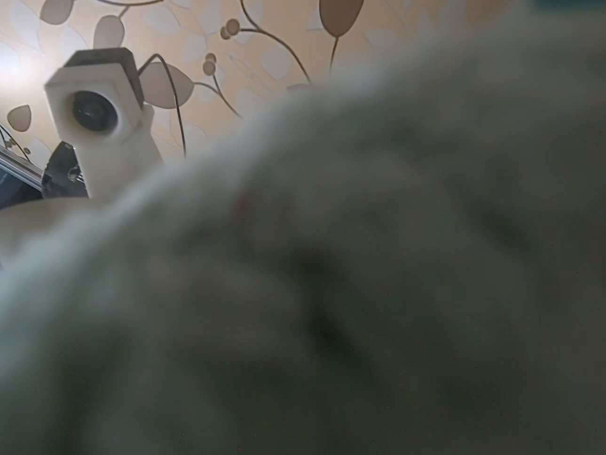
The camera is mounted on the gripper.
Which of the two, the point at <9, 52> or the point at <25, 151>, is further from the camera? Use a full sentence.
Between the point at <9, 52> and the point at <25, 151>, the more distant from the lens is the point at <25, 151>.
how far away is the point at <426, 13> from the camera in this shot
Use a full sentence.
The point at <426, 13> appears at a camera distance of 617 millimetres.
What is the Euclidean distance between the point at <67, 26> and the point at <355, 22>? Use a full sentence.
In the real scene, the point at <67, 26> and the point at <355, 22> are separated by 616 millimetres, point to point.
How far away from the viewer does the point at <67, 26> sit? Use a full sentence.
In this image, the depth of the point at <67, 26> is roughly 596 millimetres.
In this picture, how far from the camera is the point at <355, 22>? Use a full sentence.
The distance from the camera to the point at <355, 22> is 622 millimetres.
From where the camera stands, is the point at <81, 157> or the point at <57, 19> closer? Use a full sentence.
Weighing the point at <81, 157> against the point at <57, 19> for camera distance, the nearer is the point at <81, 157>.
